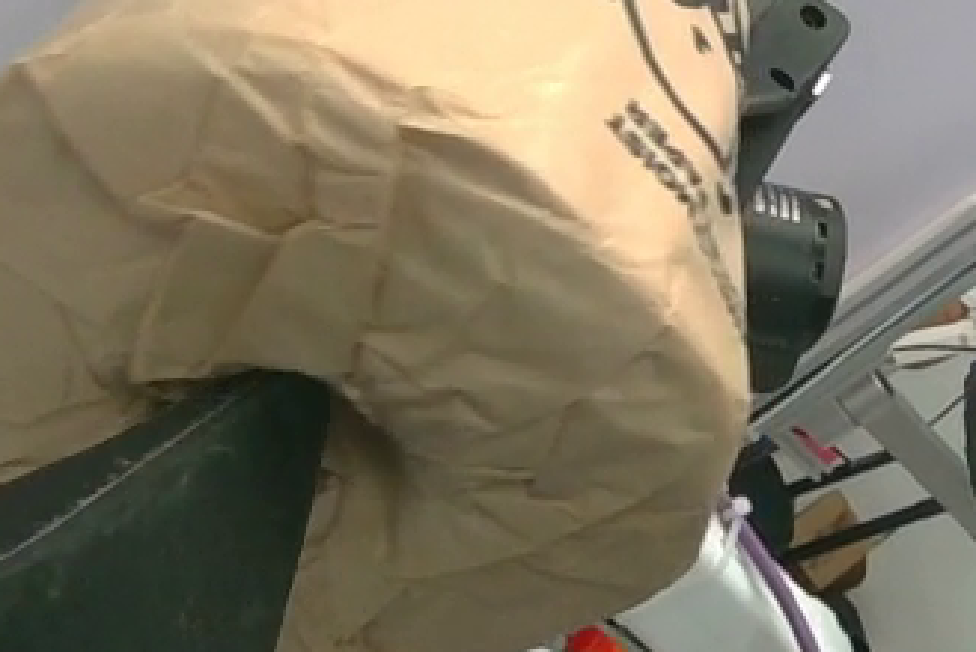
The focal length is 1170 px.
Question: Tell me the sideways distance I'd have to cover to line up with the tan-wrapped roll. (Unit: inches) Digits only. Positive means right.
Answer: -1.0

